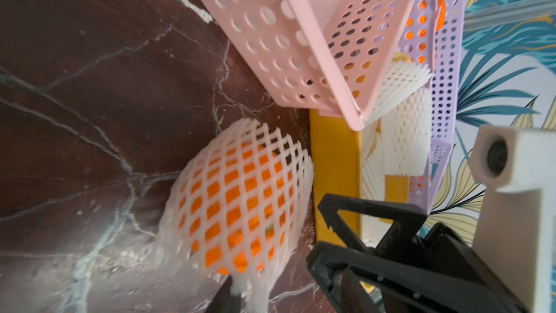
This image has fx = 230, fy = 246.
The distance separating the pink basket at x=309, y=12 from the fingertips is eleven centimetres.
